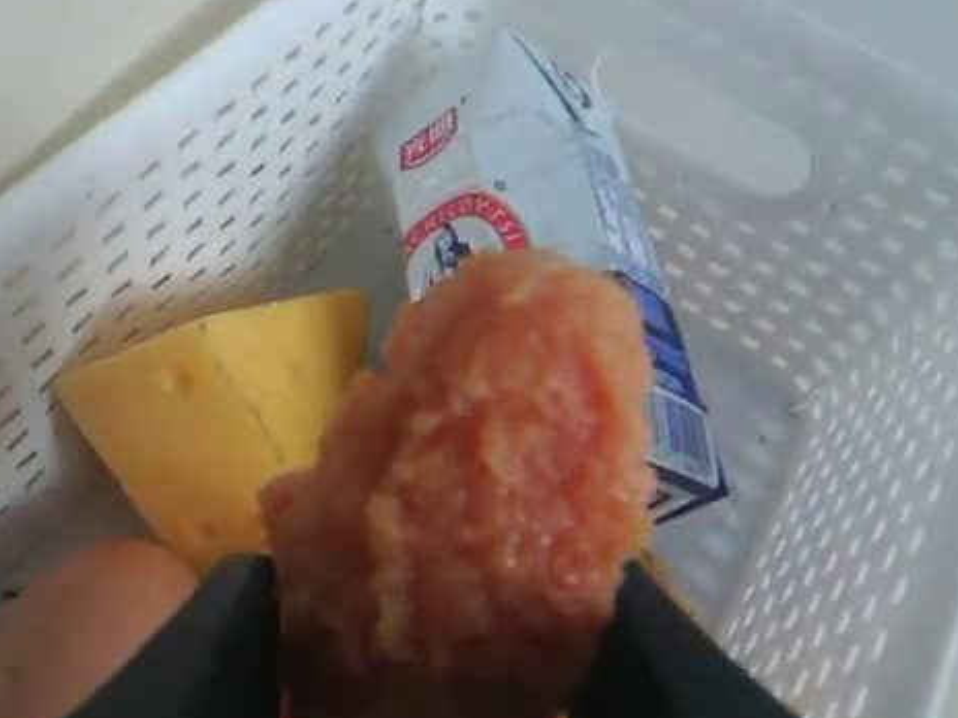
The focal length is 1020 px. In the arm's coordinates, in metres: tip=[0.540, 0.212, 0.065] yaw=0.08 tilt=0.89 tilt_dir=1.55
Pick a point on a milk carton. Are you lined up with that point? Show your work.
Milk carton: pixel (500, 159)
Going straight down, the gripper lands at: (433, 631)
Gap right in the image ~ 0.021 m
Gap up in the image ~ 0.107 m
Image right, in the arm's axes = (cos(yaw), sin(yaw)) = (cos(0.08), sin(0.08)) = (0.997, 0.080)
Image up, in the arm's axes = (-sin(yaw), cos(yaw)) = (-0.080, 0.997)
Move = gap right * image right + gap up * image up = 0.021 * (0.997, 0.080) + 0.107 * (-0.080, 0.997) = (0.012, 0.108) m
New position = tip + move = (0.540, 0.212) + (0.012, 0.108) = (0.552, 0.320) m
Length of the move = sqrt(0.012**2 + 0.108**2) = 0.109 m
Lined up (within 0.02 m)? 0.109 >= 0.02, so no
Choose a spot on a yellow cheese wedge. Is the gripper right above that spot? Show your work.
Yellow cheese wedge: pixel (221, 405)
Going straight down, the gripper lands at: (433, 631)
Gap right in the image ~ -0.029 m
Gap up in the image ~ 0.046 m
Image right, in the arm's axes = (cos(yaw), sin(yaw)) = (cos(0.08), sin(0.08)) = (0.997, 0.080)
Image up, in the arm's axes = (-sin(yaw), cos(yaw)) = (-0.080, 0.997)
Move = gap right * image right + gap up * image up = -0.029 * (0.997, 0.080) + 0.046 * (-0.080, 0.997) = (-0.033, 0.044) m
New position = tip + move = (0.540, 0.212) + (-0.033, 0.044) = (0.507, 0.256) m
Length of the move = sqrt((-0.033)**2 + 0.044**2) = 0.055 m
Lined up (within 0.02 m)? 0.055 >= 0.02, so no
